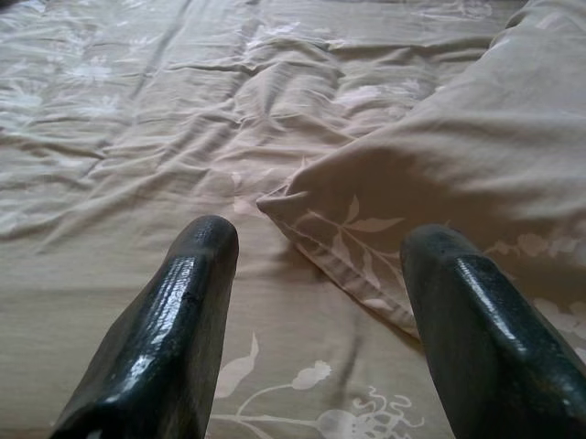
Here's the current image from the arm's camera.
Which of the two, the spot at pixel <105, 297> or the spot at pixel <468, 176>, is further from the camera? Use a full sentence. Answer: Between the spot at pixel <105, 297> and the spot at pixel <468, 176>, the object deeper in the scene is the spot at pixel <105, 297>.
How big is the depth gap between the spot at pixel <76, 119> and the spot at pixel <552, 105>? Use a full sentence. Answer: The front-to-back separation from the spot at pixel <552, 105> back to the spot at pixel <76, 119> is 182 mm.
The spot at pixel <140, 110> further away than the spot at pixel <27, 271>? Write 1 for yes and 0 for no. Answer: 1
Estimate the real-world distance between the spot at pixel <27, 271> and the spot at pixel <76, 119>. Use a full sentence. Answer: Going straight from the spot at pixel <27, 271> to the spot at pixel <76, 119> covers 253 mm.
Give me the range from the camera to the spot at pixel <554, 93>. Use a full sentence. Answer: The spot at pixel <554, 93> appears at a camera distance of 340 mm.
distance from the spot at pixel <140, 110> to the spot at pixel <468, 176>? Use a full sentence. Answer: In the real scene, the spot at pixel <140, 110> and the spot at pixel <468, 176> are separated by 450 mm, point to point.
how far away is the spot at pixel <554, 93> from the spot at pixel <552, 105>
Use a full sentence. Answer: From the spot at pixel <552, 105> to the spot at pixel <554, 93> it is 23 mm.
